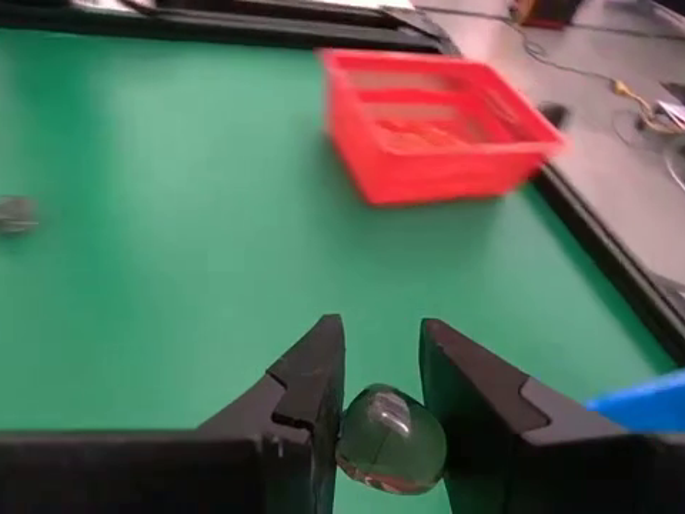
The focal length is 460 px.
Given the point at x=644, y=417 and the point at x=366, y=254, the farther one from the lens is the point at x=366, y=254.
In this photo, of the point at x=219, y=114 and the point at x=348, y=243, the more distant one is the point at x=219, y=114.
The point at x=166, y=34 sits 38.4 centimeters from the camera.
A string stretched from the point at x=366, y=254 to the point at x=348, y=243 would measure 1.3 centimeters.
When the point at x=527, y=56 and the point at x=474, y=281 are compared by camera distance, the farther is the point at x=527, y=56.
